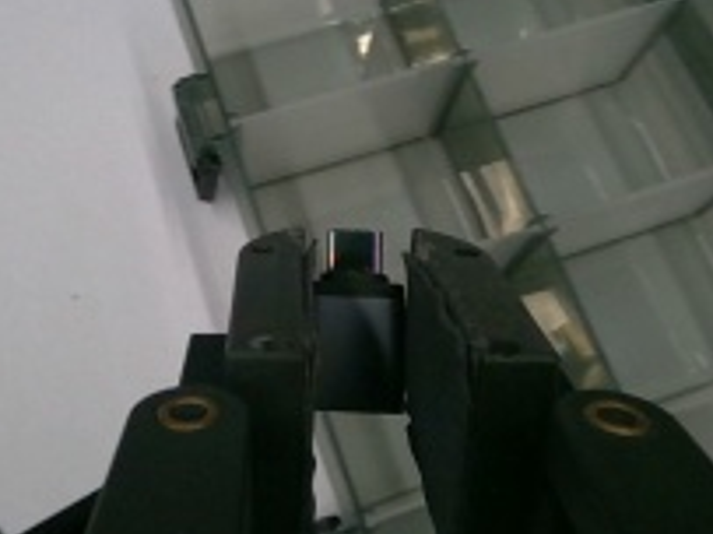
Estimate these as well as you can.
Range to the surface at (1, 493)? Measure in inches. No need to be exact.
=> 8 in
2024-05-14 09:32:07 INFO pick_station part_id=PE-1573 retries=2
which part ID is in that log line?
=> PE-1573
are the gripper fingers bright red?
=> No, they're black.
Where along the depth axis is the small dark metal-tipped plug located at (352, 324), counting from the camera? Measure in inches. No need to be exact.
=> 4 in
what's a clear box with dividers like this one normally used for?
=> Sorting and storing small parts.
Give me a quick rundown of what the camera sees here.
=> Two dark gripper fingers hold a small black piece with a shiny metal tip. Behind it is a clear, divided box with several compartments, sitting on a plain white surface. The image is a bit blurry.
